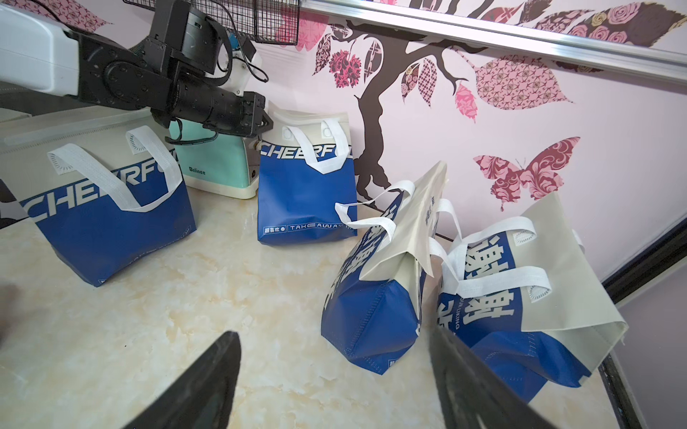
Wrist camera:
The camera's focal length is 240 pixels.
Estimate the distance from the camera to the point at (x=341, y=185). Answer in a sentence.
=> The z-distance from the camera to the point at (x=341, y=185) is 0.510 metres.
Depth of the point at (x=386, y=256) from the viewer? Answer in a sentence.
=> Measured from the camera, the point at (x=386, y=256) is 0.250 metres away.
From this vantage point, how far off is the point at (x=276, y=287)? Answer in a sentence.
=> The point at (x=276, y=287) lies at roughly 0.468 metres from the camera.
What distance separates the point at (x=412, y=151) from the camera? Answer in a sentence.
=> Measured from the camera, the point at (x=412, y=151) is 0.612 metres away.
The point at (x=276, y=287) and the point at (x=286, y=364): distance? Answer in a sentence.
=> The point at (x=286, y=364) lies at a distance from the point at (x=276, y=287) of about 0.131 metres.
